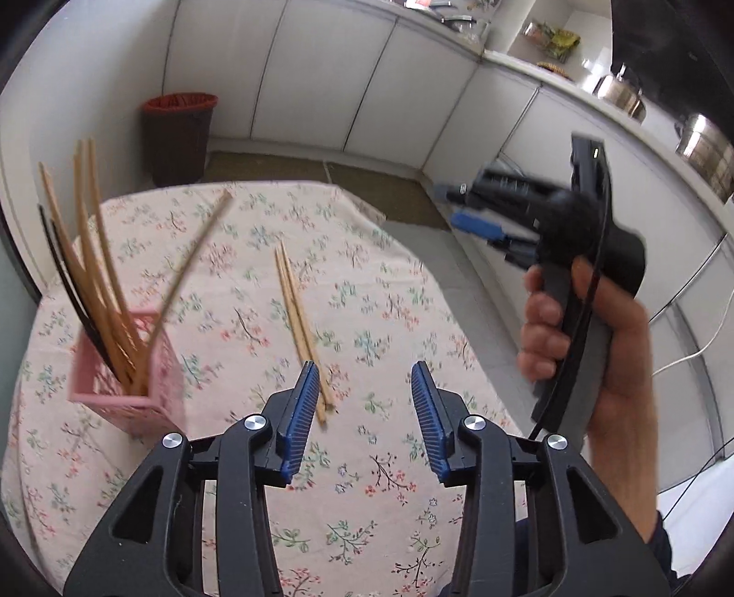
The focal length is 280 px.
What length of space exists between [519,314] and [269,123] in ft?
3.785

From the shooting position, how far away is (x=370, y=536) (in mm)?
199

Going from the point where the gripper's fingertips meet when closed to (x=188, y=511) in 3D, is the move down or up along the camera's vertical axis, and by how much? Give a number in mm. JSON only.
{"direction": "down", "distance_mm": 19}

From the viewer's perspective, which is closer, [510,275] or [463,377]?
[463,377]

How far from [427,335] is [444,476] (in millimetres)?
322

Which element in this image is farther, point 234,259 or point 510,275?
point 510,275

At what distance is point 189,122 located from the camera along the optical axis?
0.592 meters

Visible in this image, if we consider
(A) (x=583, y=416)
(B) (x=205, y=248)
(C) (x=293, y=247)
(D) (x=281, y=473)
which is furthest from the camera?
(C) (x=293, y=247)

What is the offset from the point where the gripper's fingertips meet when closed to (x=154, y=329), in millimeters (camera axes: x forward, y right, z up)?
(13, -137, 17)

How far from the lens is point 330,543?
185 mm

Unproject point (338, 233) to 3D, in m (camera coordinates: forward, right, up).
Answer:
(0.449, -0.047, 0.110)

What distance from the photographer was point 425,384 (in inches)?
4.03

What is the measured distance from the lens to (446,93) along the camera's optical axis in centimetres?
93.9

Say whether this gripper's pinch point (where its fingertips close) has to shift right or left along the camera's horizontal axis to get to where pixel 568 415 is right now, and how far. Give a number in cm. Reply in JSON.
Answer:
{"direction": "right", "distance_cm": 11.9}

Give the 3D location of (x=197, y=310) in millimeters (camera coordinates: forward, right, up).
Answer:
(283, -195, -10)

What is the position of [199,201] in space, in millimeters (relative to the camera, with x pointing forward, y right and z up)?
(376, -267, 159)

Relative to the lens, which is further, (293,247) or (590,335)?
(293,247)

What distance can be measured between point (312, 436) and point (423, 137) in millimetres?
1268

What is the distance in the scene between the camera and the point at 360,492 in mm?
226

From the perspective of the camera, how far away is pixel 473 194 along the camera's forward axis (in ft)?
0.595

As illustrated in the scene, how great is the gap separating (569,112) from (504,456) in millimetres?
955

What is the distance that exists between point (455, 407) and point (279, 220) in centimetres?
39.8

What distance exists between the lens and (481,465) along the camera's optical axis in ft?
0.195

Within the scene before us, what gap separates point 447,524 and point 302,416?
0.264m

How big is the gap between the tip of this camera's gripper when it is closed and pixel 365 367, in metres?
0.192

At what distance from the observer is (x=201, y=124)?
639 mm

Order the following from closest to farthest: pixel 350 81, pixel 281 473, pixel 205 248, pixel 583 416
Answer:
pixel 281 473 < pixel 583 416 < pixel 205 248 < pixel 350 81
